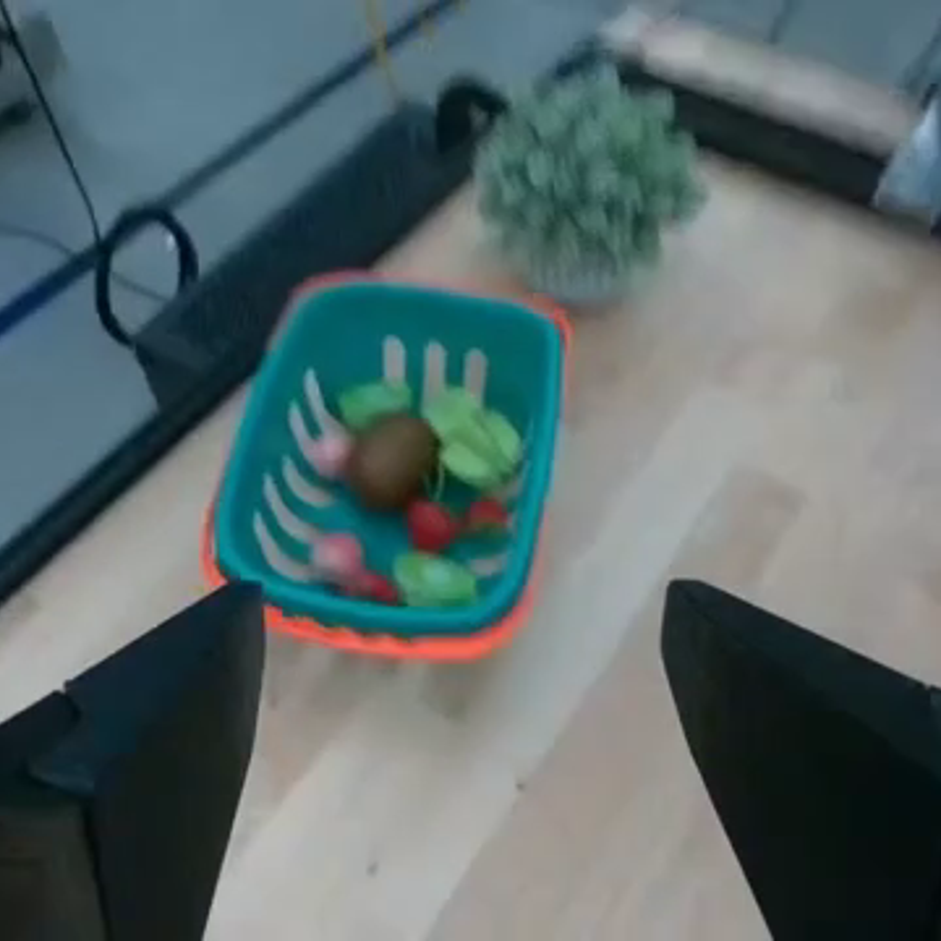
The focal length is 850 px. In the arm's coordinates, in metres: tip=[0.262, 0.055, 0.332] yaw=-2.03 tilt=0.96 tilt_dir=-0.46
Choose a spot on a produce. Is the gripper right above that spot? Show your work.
Produce: at (393, 463)
Where the gripper would land: below the image
Error right in the image ≈ -0.011 m
Error up in the image ≈ 0.246 m
Image right, in the arm's axes = (cos(yaw), sin(yaw)) = (cos(-2.03), sin(-2.03)) = (-0.443, -0.896)
Image up, in the arm's axes = (-sin(yaw), cos(yaw)) = (0.896, -0.443)
Move = error right × image right + error up × image up = -0.011 × (-0.443, -0.896) + 0.246 × (0.896, -0.443) = (0.225, -0.099) m
Target = tip + move = (0.262, 0.055) + (0.225, -0.099) = (0.487, -0.044) m
Distance to move = √(0.225² + (-0.099)²) = 0.246 m
Lined up (within 0.02 m)? 0.246 ≥ 0.02, so no
